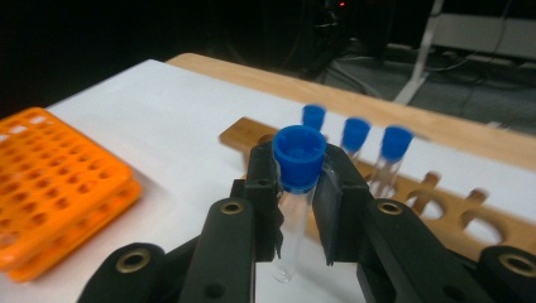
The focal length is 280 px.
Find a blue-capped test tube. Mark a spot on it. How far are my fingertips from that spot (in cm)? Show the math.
Where the fingertips would meet: pixel (289, 172), depth ~ 11.2 cm
Blue-capped test tube: pixel (397, 135), depth ~ 16.1 cm
Ahead = object depth - fingertip depth = 16.1 - 11.2 = 4.9 cm
Right of the fingertips ~ 6.8 cm
Down from the fingertips ~ -1.8 cm
Straight-line distance = sqrt(ahead**2 + right**2 + down**2) = sqrt(4.9**2 + 6.8**2 + (-1.8)**2) = 8.6 cm
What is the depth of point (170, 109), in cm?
44.5
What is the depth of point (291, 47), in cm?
152.7
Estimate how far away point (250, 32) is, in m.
1.514
